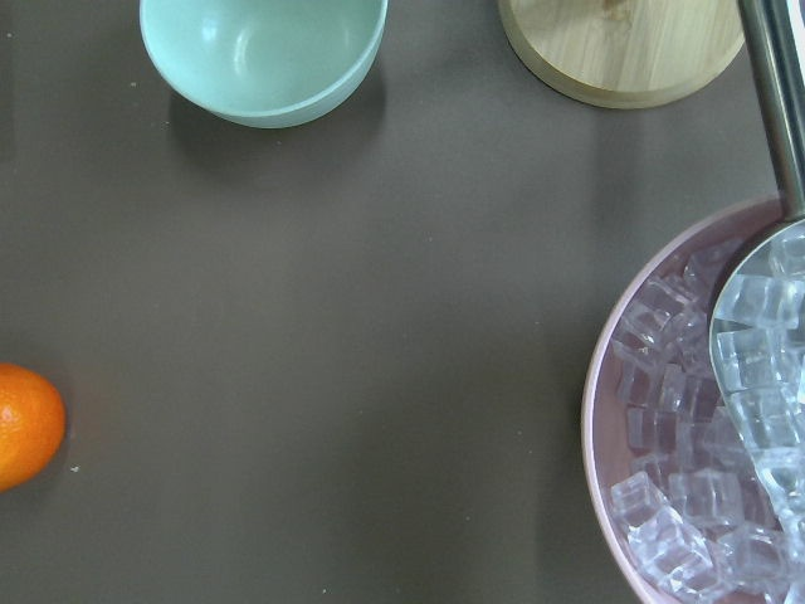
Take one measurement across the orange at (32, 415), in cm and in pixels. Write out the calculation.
Real size ≈ 5.8 cm
Edge pixels: (32, 371), (32, 477)
Size in pixels = 477 - 371 = 106 px
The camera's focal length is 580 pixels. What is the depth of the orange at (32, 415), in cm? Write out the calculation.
Distance from the camera = focal length × real size / size in pixels = 580 × 5.8 / 106 = 31.7 cm
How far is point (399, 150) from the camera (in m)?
0.352
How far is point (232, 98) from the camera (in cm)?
34.9
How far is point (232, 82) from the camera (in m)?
0.355
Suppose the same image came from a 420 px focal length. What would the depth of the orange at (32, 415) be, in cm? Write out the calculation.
Distance from the camera = focal length × real size / size in pixels = 420 × 5.8 / 106 = 23.0 cm
